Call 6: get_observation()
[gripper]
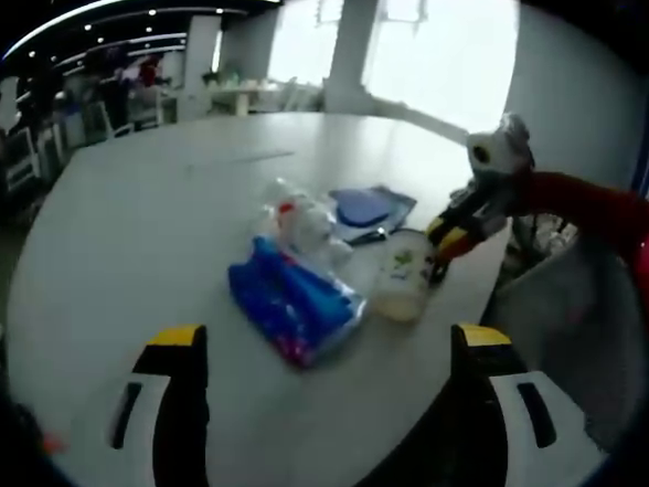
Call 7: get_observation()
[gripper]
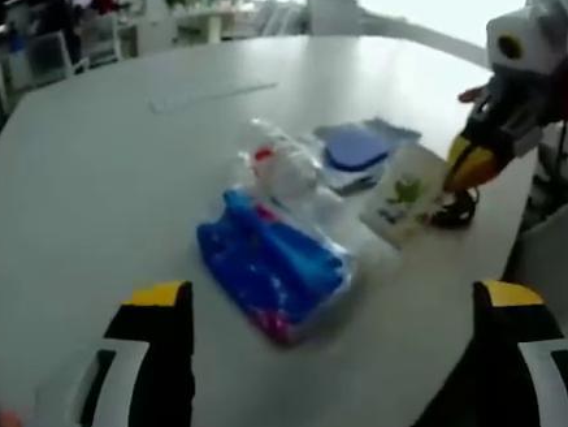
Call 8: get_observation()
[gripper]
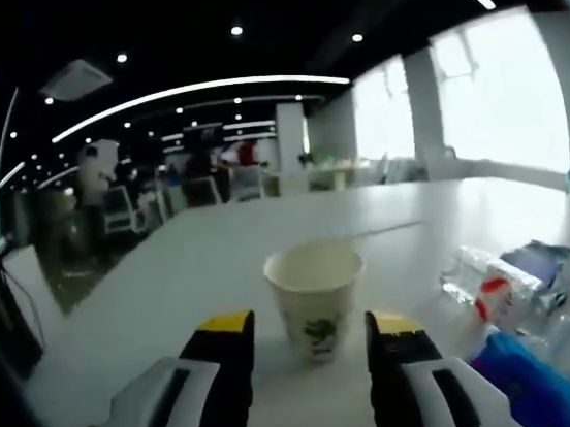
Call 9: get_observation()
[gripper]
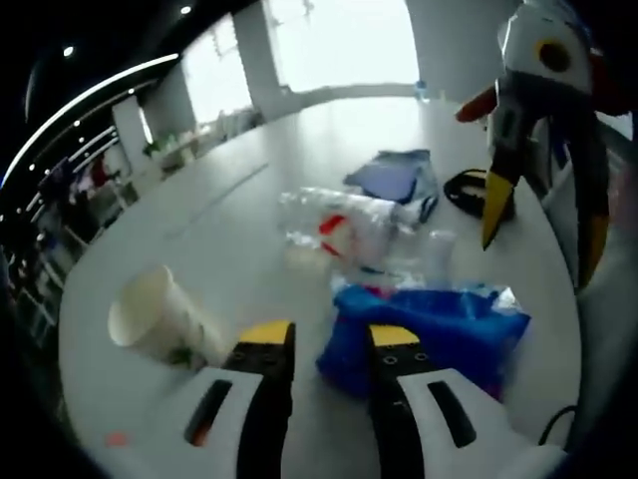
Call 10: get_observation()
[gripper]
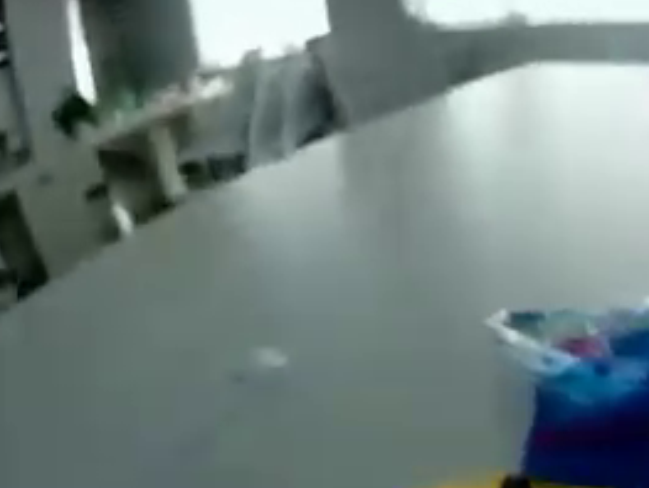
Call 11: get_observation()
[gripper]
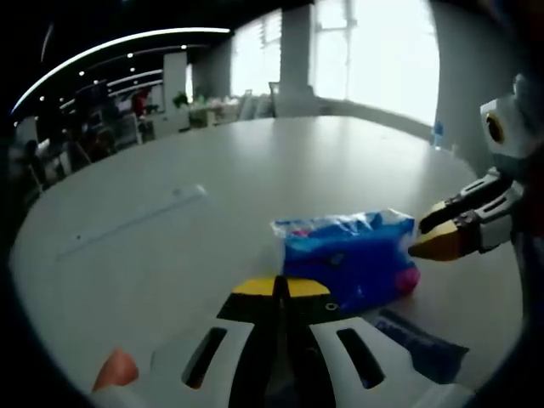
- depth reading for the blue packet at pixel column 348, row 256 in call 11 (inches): 4.6
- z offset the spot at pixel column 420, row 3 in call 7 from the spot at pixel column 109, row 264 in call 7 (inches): 57.7
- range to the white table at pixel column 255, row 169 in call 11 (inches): 13.4
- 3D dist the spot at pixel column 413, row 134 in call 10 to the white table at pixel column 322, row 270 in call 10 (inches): 22.6
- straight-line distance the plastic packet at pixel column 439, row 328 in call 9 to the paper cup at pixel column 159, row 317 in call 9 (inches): 6.2
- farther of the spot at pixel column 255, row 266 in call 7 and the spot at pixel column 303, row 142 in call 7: spot at pixel column 303, row 142 in call 7
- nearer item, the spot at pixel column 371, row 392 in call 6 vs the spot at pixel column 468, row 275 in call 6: spot at pixel column 371, row 392 in call 6
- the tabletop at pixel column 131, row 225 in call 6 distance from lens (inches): 10.9
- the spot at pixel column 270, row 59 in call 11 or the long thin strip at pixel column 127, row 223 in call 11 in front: long thin strip at pixel column 127, row 223 in call 11
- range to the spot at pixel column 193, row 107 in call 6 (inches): 89.0
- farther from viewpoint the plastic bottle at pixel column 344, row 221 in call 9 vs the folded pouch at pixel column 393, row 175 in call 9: folded pouch
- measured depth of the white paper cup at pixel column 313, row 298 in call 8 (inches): 4.8
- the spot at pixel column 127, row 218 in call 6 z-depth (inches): 11.2
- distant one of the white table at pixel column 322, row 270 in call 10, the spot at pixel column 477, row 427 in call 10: white table at pixel column 322, row 270 in call 10
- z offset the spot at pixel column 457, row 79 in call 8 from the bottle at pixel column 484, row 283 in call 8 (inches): 60.9
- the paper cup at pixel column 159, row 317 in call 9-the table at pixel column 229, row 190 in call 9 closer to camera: paper cup
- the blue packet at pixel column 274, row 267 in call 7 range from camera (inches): 8.3
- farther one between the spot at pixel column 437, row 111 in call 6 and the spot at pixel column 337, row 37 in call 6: spot at pixel column 337, row 37 in call 6
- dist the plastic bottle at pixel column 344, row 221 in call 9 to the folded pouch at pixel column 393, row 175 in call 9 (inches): 6.8
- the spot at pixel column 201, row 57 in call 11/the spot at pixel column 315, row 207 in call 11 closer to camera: spot at pixel column 315, row 207 in call 11
